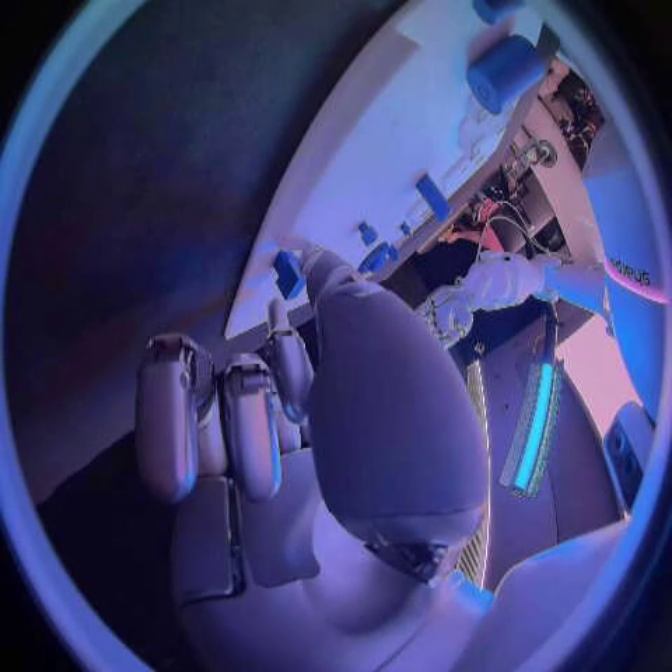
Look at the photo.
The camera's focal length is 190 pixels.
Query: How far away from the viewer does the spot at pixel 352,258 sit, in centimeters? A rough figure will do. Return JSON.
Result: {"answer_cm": 23}
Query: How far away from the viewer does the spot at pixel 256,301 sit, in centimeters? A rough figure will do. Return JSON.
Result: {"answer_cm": 16}
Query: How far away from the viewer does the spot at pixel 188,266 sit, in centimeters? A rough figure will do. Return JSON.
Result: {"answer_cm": 8}
